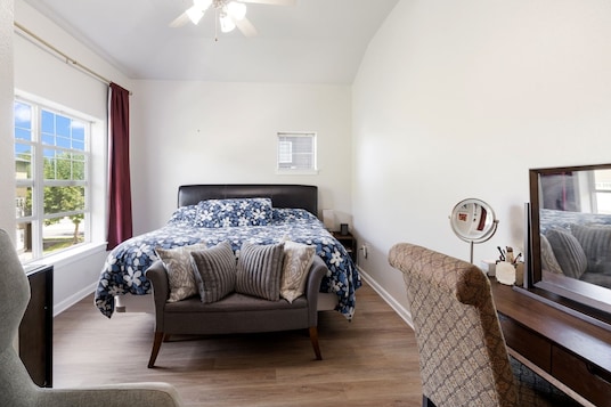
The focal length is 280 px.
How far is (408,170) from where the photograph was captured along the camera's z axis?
2630 millimetres

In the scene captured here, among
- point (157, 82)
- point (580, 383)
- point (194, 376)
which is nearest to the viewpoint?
point (580, 383)

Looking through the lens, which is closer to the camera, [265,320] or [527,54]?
[527,54]

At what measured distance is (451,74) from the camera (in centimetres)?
200

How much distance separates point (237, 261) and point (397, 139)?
6.31 feet

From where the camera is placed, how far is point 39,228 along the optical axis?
2.63m

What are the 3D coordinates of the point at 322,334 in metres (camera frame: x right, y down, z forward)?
(0.13, 1.09, 2.41)

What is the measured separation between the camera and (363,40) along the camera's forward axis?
11.0 feet

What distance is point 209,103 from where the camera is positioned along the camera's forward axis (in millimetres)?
3956

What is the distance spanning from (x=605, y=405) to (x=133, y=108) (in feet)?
15.9

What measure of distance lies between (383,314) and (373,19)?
10.0 feet

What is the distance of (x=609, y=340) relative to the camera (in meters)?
0.93

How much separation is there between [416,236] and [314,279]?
1053 millimetres

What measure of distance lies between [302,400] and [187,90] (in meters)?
3.95

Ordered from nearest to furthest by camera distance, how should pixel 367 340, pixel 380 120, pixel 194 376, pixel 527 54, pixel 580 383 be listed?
pixel 580 383 < pixel 527 54 < pixel 194 376 < pixel 367 340 < pixel 380 120

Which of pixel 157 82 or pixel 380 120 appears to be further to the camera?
pixel 157 82

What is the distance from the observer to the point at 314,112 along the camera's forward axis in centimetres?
418

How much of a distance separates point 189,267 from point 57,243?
6.83 feet

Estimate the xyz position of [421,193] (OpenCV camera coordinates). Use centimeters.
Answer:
(98, -10, 244)

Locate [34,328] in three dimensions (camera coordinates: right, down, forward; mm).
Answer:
(-1318, 605, 1324)

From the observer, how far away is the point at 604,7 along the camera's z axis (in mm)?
1106

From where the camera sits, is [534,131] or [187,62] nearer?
[534,131]

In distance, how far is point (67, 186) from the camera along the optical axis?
3.01m
